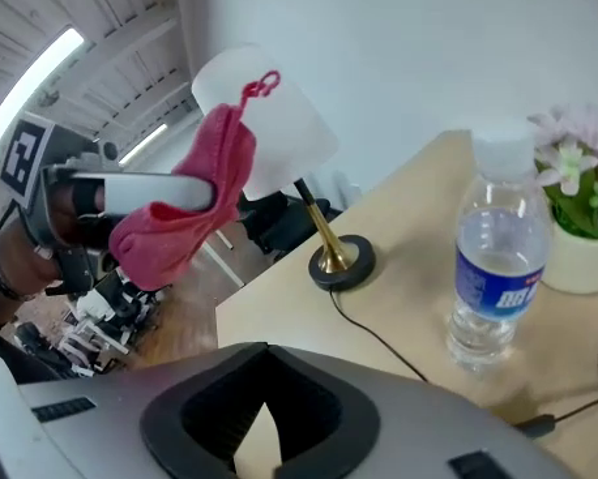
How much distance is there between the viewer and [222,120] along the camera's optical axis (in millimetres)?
115

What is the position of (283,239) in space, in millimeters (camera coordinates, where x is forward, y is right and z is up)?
(1267, -96, 0)

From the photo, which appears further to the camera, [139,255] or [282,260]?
[282,260]

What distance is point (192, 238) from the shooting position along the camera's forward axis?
0.122 metres

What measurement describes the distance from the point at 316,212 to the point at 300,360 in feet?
0.860

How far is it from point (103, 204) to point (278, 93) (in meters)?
0.212

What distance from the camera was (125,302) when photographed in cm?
177.5

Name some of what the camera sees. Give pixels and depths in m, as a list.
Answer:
- shade (297,124): 0.212 m
- cloth (227,163): 0.131 m

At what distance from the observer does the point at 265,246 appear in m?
1.325

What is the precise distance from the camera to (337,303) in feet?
1.059

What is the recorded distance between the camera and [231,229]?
10.903 feet

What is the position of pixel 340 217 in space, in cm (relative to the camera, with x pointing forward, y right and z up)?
(53.2, 11.1, 6.0)

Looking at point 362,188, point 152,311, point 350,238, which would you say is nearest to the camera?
point 350,238

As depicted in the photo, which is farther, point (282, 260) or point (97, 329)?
point (97, 329)

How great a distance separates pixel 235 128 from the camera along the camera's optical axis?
0.122 metres

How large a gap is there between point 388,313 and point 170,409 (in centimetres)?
28.4

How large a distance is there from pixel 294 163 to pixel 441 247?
274 mm

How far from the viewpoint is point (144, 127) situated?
2952mm
